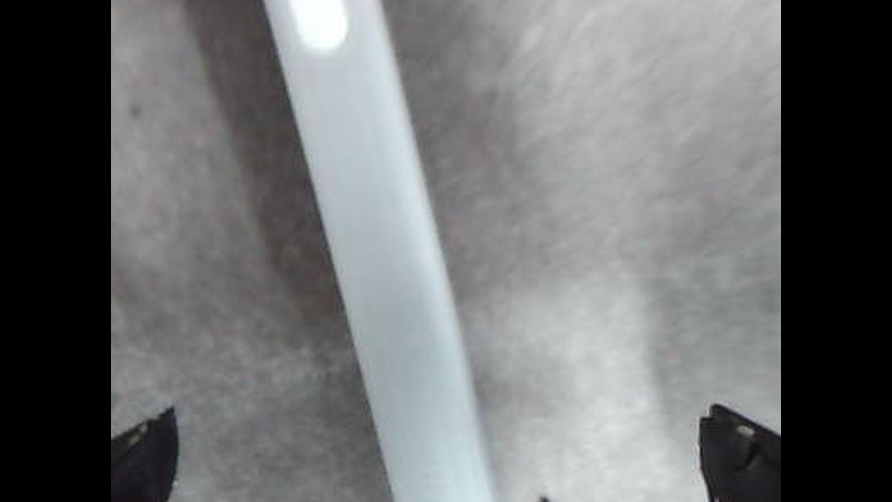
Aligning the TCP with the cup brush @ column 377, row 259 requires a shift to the left.
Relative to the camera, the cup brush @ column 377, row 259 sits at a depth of 14 cm.
